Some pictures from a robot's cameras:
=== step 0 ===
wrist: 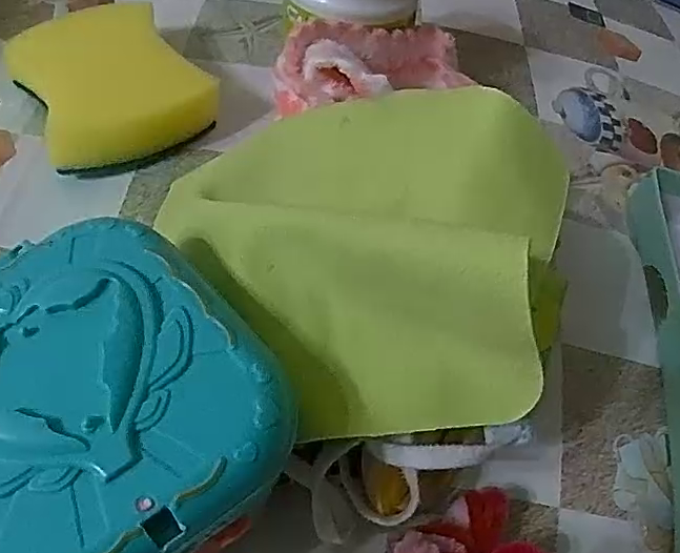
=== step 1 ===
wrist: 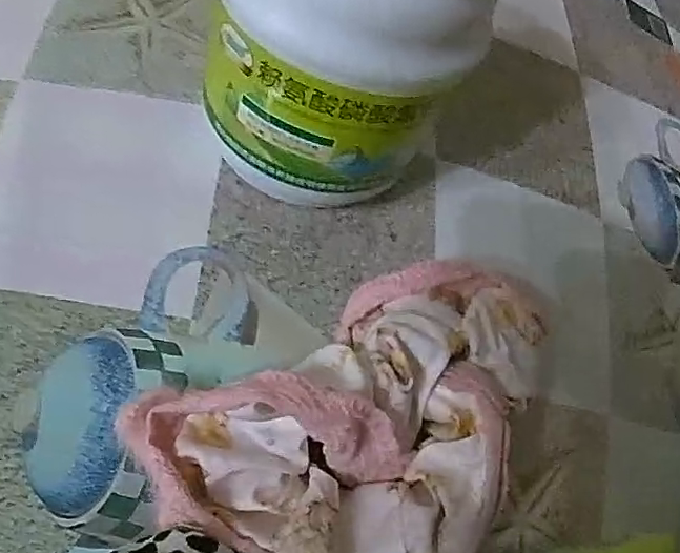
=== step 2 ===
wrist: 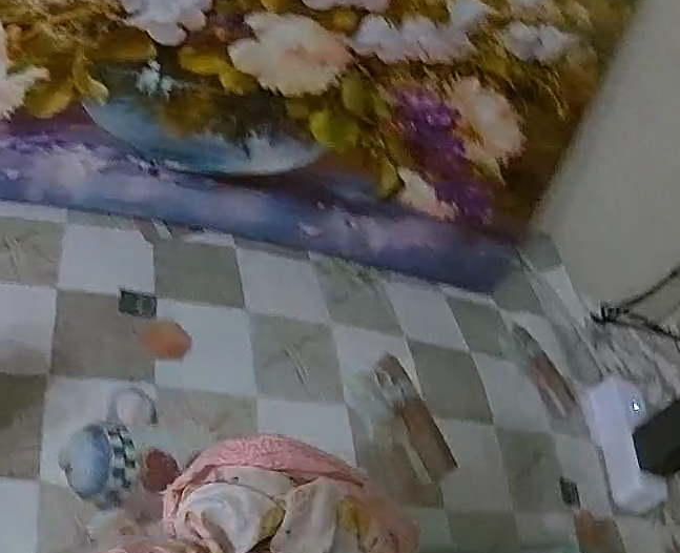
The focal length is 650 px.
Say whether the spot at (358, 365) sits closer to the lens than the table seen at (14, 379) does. No.
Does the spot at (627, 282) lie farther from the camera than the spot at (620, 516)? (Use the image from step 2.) Yes.
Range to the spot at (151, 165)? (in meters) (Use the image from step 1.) 0.142 metres.
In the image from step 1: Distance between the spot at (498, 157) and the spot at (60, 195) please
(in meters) 0.112 metres.
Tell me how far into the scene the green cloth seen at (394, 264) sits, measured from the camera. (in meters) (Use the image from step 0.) 0.145 metres.
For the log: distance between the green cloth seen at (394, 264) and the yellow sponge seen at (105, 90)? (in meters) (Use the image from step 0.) 0.174 metres.
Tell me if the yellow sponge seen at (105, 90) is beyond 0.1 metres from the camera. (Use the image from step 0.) Yes.
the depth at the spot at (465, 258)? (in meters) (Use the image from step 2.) 0.549 metres.
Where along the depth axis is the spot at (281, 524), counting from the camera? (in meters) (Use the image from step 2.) 0.107 metres.
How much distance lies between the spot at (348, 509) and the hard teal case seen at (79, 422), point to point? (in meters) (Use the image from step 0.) 0.109 metres.
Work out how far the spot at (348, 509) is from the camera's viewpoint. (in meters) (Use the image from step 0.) 0.199 metres.
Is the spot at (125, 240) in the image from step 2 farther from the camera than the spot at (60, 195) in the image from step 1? Yes.
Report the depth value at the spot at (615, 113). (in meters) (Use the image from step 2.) 0.584 metres.
